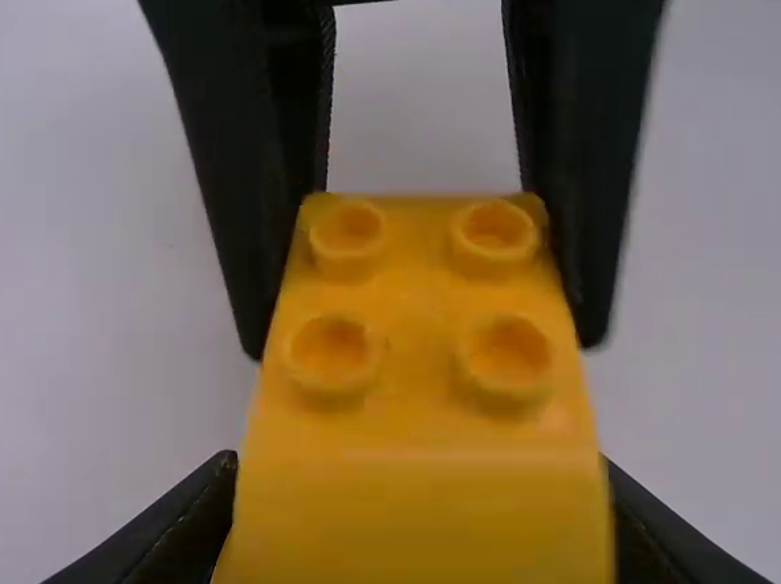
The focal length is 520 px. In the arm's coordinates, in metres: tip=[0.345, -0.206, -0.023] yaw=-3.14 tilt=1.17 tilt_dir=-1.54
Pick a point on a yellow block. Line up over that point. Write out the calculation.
Yellow block: at (422, 469)
Going straight down, the gripper lands at: (399, 482)
Error right in the image ≈ 0.006 m
Error up in the image ≈ -0.017 m, after correcting for the viewing angle (in raw pixels, the point is above the landing spot)
Image right, in the arm's axes = (cos(yaw), sin(yaw)) = (cos(-3.14), sin(-3.14)) = (-1.000, -0.002)
Image up, in the arm's axes = (-sin(yaw), cos(yaw)) = (0.002, -1.000)
Move = error right * image right + error up * image up = 0.006 * (-1.000, -0.002) + (-0.017) * (0.002, -1.000) = (-0.006, 0.017) m
New position = tip + move = (0.345, -0.206) + (-0.006, 0.017) = (0.339, -0.189) m
Distance to move = sqrt((-0.006)^2 + 0.017^2) = 0.018 m
Already lined up (within 0.02 m)? 0.018 < 0.02, so yes
